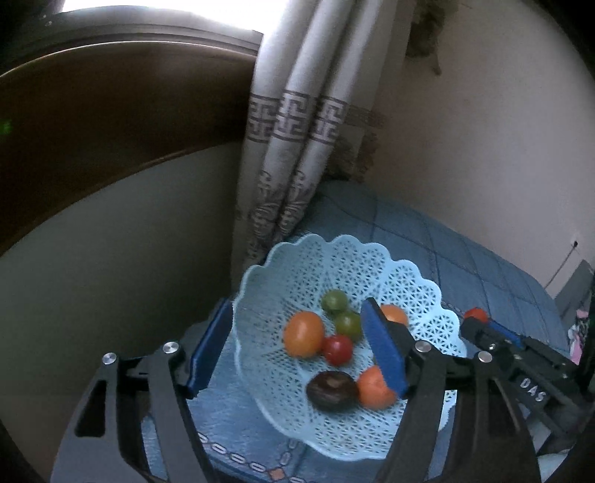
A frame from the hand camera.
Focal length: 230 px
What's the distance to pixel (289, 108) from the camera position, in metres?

I'd estimate 0.18 m.

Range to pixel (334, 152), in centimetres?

Estimated at 53 cm.

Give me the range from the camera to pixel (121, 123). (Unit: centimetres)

12 cm or so.

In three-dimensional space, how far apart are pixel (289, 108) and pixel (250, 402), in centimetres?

approx 26 cm

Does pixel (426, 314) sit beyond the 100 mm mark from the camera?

Yep.

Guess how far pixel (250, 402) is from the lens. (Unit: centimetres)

15 cm, roughly.

